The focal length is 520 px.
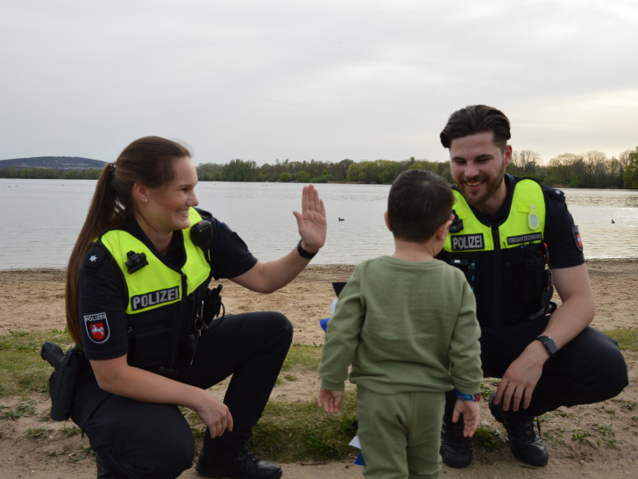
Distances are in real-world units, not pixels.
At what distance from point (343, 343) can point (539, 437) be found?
1.74m

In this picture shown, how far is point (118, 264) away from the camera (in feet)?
7.97

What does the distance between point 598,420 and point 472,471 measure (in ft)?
3.59

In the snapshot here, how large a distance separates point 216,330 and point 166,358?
453 mm

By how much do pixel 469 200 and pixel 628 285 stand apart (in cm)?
908

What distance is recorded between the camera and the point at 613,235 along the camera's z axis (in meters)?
22.6

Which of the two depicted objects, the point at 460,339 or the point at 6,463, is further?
the point at 6,463

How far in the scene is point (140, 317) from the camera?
8.27ft

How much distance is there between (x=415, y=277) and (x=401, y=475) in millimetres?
800

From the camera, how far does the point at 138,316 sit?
251cm

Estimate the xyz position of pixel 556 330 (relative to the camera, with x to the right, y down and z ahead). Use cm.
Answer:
(131, 50, 288)

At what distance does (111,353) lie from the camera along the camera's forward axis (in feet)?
7.60

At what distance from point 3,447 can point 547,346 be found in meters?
3.16

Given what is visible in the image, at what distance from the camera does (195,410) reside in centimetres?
249

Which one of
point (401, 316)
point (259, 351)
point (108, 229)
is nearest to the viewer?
point (401, 316)

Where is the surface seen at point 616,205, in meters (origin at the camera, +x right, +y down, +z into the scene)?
(26.52, -3.01, 46.53)

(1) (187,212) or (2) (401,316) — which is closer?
(2) (401,316)

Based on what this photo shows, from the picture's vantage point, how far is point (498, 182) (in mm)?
3109

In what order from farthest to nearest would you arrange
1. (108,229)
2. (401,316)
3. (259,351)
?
1. (259,351)
2. (108,229)
3. (401,316)

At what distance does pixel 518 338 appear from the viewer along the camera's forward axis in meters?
3.09

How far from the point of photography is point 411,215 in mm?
2133

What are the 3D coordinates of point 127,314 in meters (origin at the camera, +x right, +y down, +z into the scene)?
(-0.91, 0.36, 2.48)
